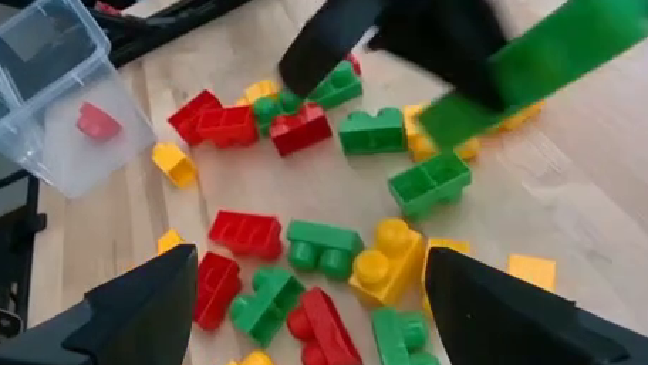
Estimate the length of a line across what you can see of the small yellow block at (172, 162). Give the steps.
Physical size ≈ 6.4 cm
Endpoints: (155, 145), (193, 182)
Size in pixels = sqrt((193 - 155)^2 + (182 - 145)^2) = 53 px
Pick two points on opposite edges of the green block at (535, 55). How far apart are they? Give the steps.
Physical size ≈ 2.9 cm
Endpoints: (523, 36), (556, 88)
Size in pixels = sqrt((556 - 523)^2 + (88 - 36)^2) = 62 px
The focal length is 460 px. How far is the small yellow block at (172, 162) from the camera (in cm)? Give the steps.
Depth = focal length * physical size / size in pixels = 460 * 6.4 / 53 = 55.5 cm
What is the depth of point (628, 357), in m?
0.059
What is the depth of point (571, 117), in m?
0.419
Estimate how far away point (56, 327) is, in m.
0.064
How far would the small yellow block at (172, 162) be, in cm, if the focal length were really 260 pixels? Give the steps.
Depth = focal length * physical size / size in pixels = 260 * 6.4 / 53 = 31.4 cm
